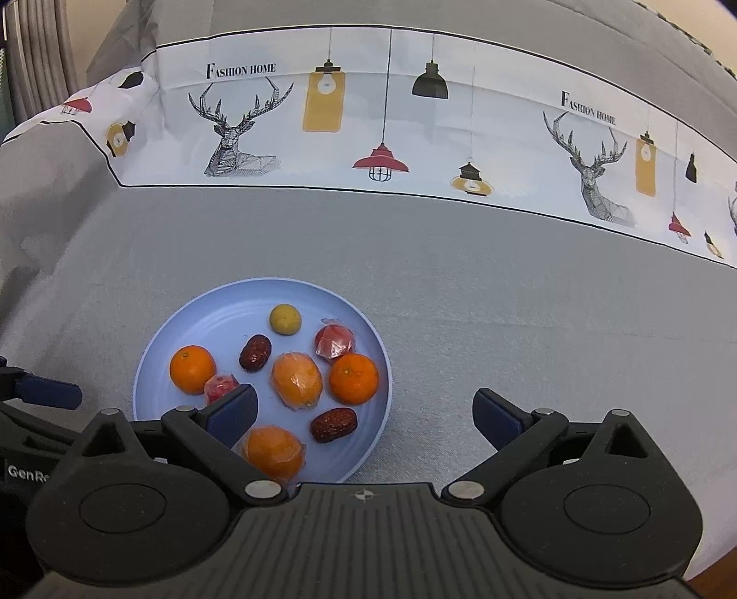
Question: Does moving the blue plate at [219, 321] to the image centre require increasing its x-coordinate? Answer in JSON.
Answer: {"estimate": "yes"}

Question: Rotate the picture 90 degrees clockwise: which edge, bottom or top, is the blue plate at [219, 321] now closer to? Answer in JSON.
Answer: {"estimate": "top"}

